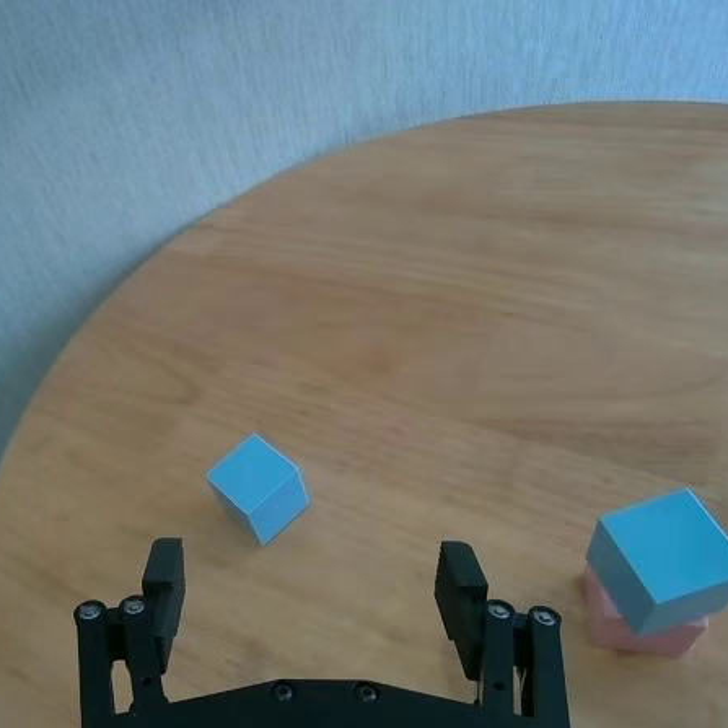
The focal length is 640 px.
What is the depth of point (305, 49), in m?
0.441
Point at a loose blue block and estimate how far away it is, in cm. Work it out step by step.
Position in the image: (258, 484)
Endpoints: (232, 450), (292, 521)
Span in the image = √((292 - 232)² + (521 - 450)²) = 93 px
Actual span ≈ 4.2 cm
Distance = focal length × actual span / span in the image = 640 × 4.2 / 93 = 28.9 cm
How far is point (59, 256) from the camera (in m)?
0.434
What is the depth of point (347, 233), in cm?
42.2
